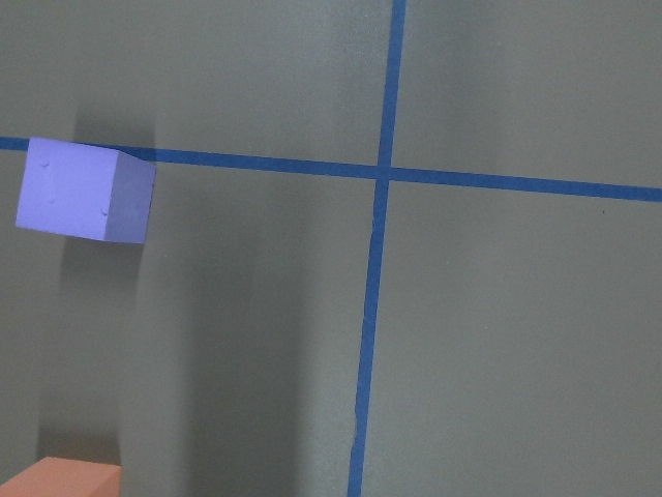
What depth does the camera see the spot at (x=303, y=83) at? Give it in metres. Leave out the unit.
0.363

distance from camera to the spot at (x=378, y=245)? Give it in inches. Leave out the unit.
14.1

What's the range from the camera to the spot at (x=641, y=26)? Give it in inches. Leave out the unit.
13.8

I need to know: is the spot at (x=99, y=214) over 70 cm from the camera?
no

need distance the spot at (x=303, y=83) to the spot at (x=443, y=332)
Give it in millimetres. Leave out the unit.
215

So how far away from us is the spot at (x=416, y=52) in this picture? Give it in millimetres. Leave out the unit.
359

